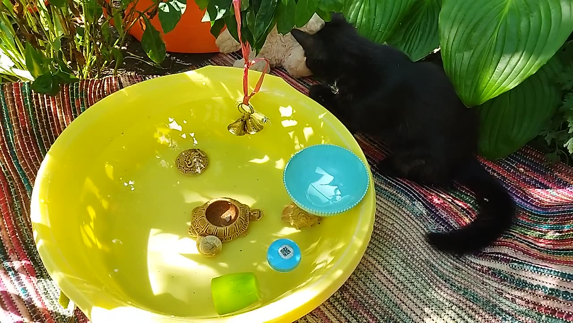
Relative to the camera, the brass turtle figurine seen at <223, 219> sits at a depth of 90.9 cm.
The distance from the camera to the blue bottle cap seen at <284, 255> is 86.2 cm.
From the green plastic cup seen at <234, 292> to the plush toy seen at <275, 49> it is 47.2 cm.
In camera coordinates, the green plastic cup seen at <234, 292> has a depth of 81.8 cm.
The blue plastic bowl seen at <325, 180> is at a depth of 88.6 cm.
